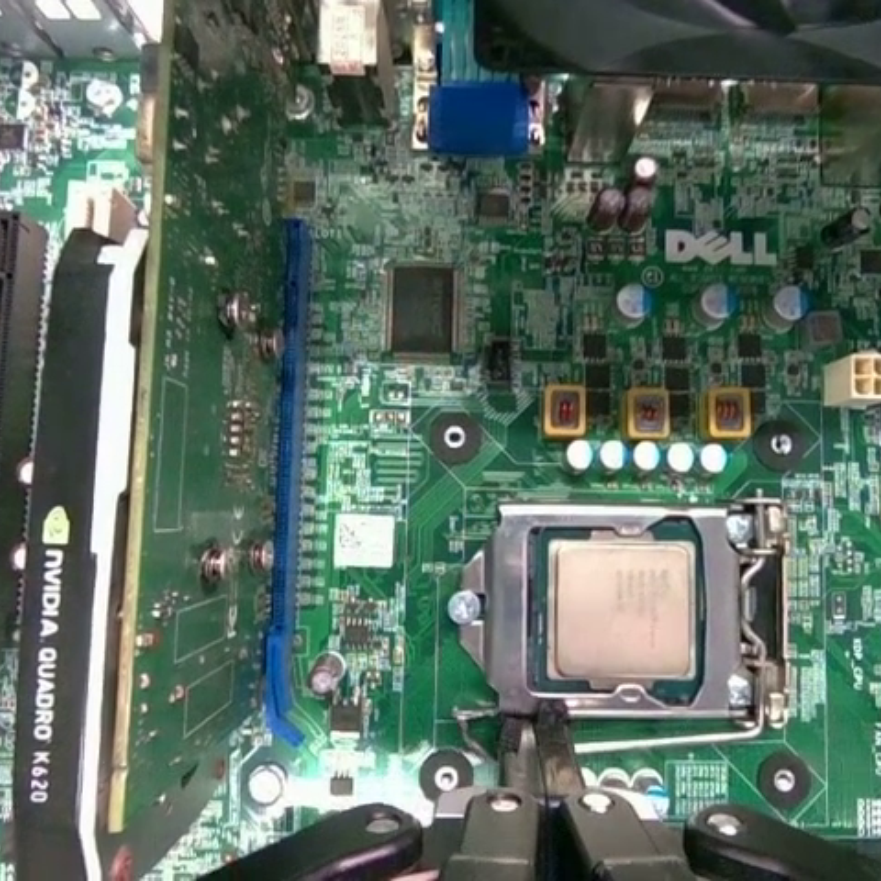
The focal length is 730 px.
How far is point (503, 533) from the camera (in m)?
0.161
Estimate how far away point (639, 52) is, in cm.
11.9
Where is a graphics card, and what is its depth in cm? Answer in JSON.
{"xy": [74, 553], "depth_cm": 9.2}
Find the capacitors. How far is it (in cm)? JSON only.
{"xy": [643, 457], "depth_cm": 15.9}
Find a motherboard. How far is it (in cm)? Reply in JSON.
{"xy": [452, 331], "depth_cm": 16.8}
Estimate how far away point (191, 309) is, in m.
0.106
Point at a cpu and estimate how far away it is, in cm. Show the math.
Position in the image: (628, 615)
Edge pixels: (549, 611), (694, 611)
Apparent size = 694 − 549 = 145 px
Physical size ≈ 3.2 cm
Distance = focal length × physical size / apparent size = 730 × 3.2 / 145 = 16.1 cm
